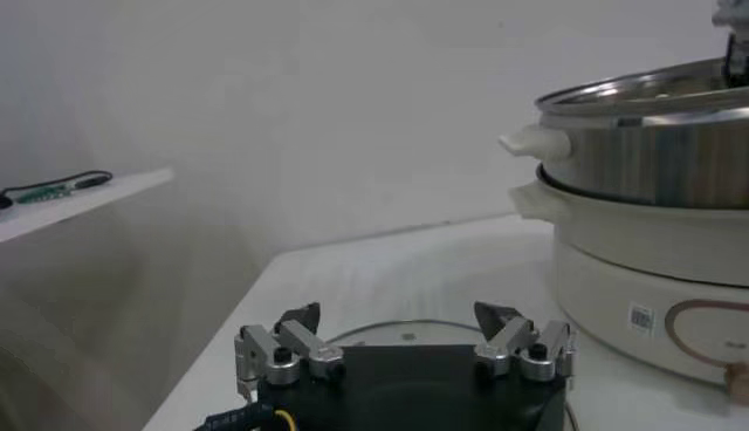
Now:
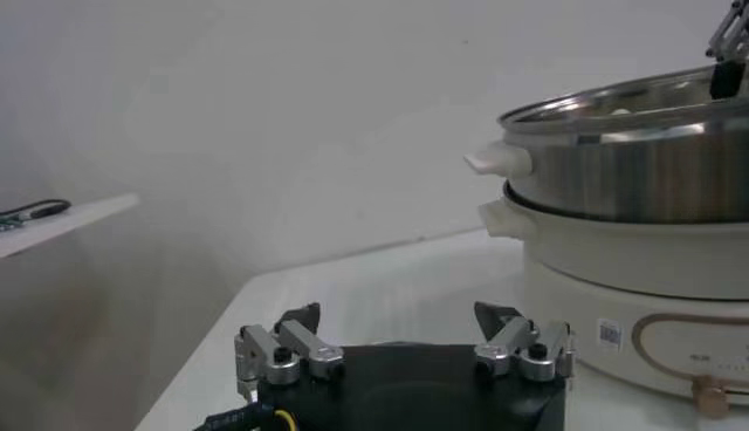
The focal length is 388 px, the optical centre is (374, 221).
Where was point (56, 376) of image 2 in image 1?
[95, 340]
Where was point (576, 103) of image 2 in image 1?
[615, 88]
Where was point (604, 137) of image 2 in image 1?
[646, 120]
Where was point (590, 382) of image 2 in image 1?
[617, 366]
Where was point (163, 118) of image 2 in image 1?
[198, 96]
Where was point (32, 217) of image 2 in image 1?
[77, 187]
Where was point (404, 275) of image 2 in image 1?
[429, 257]
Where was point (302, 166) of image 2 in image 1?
[331, 147]
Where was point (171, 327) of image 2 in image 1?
[201, 299]
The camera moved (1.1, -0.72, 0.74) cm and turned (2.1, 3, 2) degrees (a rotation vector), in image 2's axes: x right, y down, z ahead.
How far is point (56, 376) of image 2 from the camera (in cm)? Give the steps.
Same point in image 1: (95, 340)
Lens distortion: small
With the camera's turn undone = (95, 340) rotated by (-2.1, -3, -2) degrees = (64, 372)
Disparity in x = 64 - 56 = 8 px, too small to triangulate
Depth by eye ≈ 78.9 cm
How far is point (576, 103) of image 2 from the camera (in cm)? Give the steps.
Same point in image 1: (615, 88)
Lens distortion: small
With the camera's turn undone = (615, 88) rotated by (-2.1, -3, -2) degrees = (581, 100)
Disparity in x = 581 - 576 = 5 px, too small to triangulate
Depth by eye ≈ 43.5 cm
